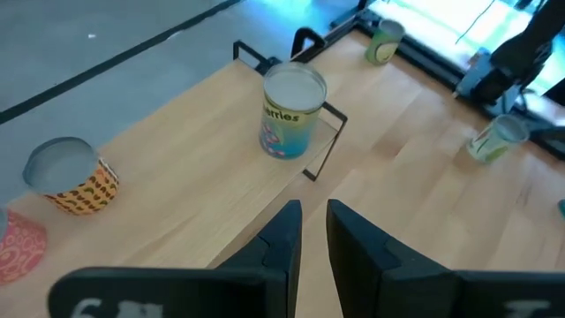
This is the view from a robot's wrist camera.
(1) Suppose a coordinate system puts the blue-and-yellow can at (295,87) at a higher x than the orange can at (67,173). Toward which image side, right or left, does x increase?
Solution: right
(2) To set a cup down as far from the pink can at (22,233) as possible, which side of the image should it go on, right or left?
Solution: right
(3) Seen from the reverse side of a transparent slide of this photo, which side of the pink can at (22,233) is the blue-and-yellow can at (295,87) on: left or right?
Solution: left
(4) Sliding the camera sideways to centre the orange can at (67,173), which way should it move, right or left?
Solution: left
